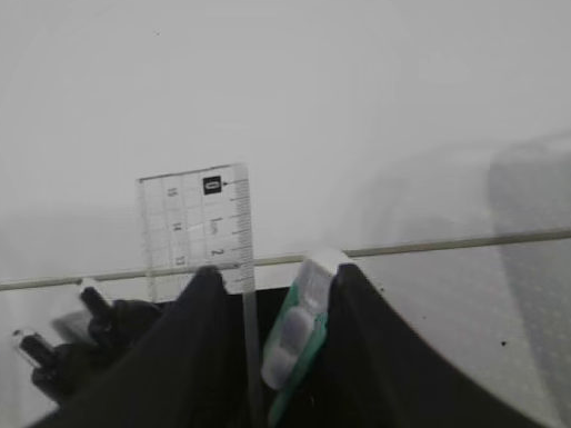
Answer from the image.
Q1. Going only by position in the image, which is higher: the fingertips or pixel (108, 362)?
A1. the fingertips

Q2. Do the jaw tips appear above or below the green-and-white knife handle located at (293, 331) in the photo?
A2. above

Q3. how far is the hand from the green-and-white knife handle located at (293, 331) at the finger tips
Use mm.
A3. 38 millimeters

